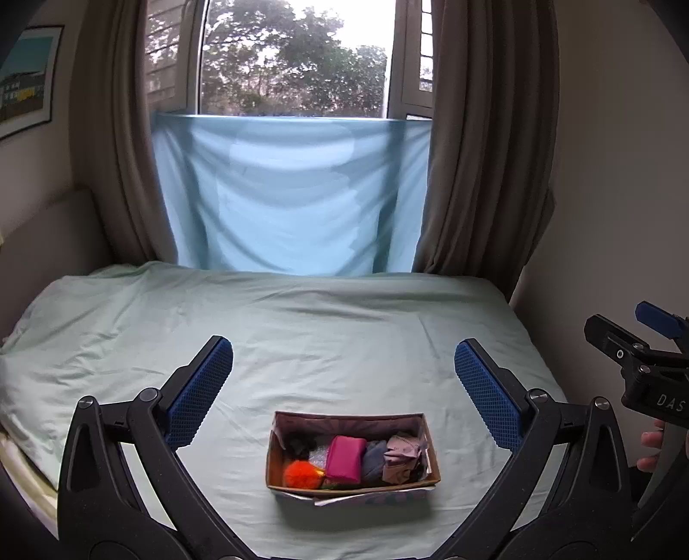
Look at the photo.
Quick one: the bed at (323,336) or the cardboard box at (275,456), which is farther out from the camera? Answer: The bed
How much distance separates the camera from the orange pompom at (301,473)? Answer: 376 millimeters
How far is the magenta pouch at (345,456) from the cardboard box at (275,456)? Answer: 131 millimeters
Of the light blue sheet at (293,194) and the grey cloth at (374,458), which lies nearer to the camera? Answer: The grey cloth
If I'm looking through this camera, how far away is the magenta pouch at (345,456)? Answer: 398 millimeters
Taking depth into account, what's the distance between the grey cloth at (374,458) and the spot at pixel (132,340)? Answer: 789 millimeters
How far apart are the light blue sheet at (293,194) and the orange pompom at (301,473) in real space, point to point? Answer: 926 millimeters
